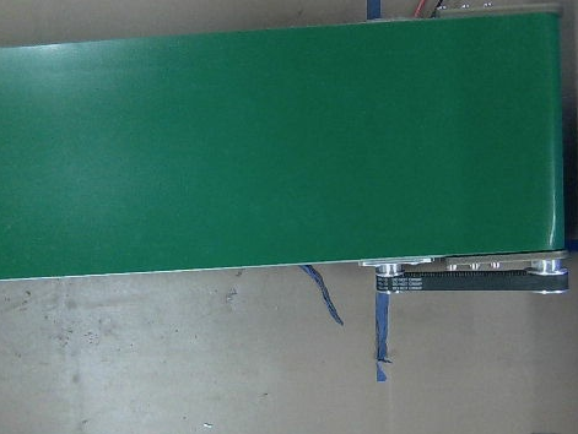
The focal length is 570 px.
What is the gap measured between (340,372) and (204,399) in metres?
0.111

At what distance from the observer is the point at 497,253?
362mm

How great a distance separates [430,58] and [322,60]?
6.8 cm

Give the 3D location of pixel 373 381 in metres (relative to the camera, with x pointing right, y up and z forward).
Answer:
(0.067, -0.131, 0.445)

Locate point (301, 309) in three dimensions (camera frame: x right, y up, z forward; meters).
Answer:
(0.010, -0.073, 0.446)

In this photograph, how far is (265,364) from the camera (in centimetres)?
44.9

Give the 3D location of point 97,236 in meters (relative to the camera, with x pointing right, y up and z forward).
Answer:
(-0.124, -0.013, 0.376)

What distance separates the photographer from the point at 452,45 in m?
0.359

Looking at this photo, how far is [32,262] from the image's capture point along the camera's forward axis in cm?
37.8

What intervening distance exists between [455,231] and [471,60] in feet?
0.352

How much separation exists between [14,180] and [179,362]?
18.2 centimetres

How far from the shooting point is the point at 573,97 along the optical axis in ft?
1.398

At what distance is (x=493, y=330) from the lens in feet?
1.437

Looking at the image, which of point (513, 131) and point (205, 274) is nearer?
point (513, 131)

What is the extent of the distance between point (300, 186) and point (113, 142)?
0.123 meters

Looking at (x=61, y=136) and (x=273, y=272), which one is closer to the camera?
(x=61, y=136)

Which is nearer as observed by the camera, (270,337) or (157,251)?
(157,251)

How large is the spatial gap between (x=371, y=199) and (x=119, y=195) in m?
0.163

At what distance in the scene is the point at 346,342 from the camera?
445mm

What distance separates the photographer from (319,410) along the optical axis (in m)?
0.448

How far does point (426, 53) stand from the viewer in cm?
36.0
